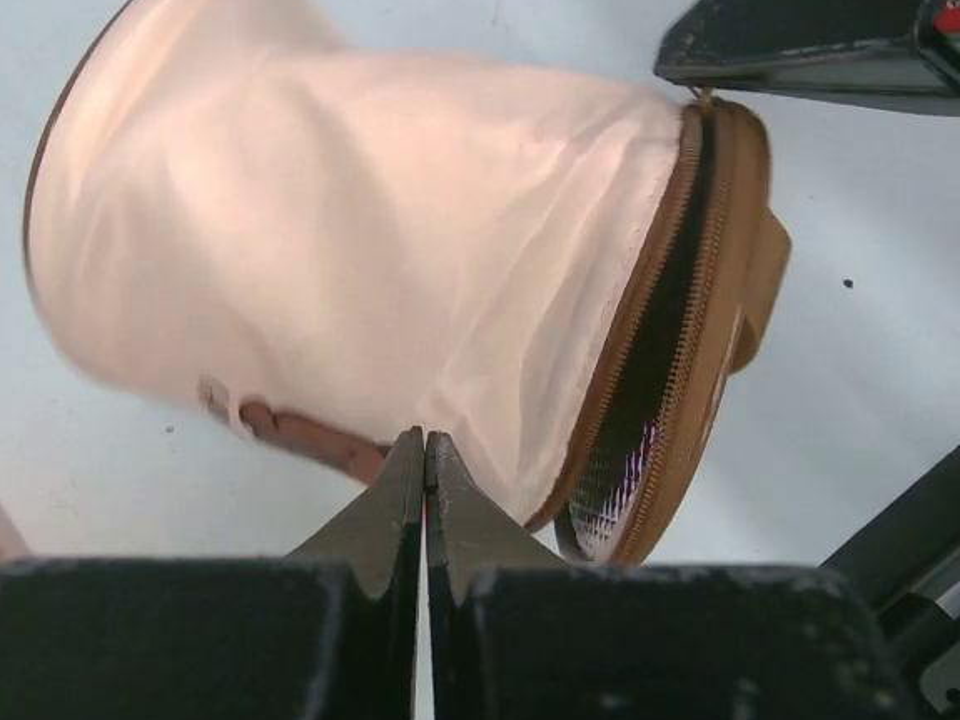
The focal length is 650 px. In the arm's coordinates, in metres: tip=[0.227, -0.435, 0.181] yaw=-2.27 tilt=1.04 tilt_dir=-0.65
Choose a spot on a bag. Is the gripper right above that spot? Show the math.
Bag: at (319, 241)
Spot straight below the gripper: (459, 452)
Gap right in the picture ≈ -0.033 m
Gap up in the picture ≈ 0.060 m
Picture right, in the arm's axes = (cos(yaw), sin(yaw)) = (cos(-2.27), sin(-2.27)) = (-0.644, -0.765)
Picture up, in the arm's axes = (-sin(yaw), cos(yaw)) = (0.765, -0.644)
Move = gap right × picture right + gap up × picture up = -0.033 × (-0.644, -0.765) + 0.060 × (0.765, -0.644) = (0.067, -0.013) m
Goal = tip + move = (0.227, -0.435) + (0.067, -0.013) = (0.294, -0.448) m
Distance to move = √(0.067² + (-0.013)²) = 0.068 m
Lined up (within 0.02 m)? 0.068 ≥ 0.02, so no
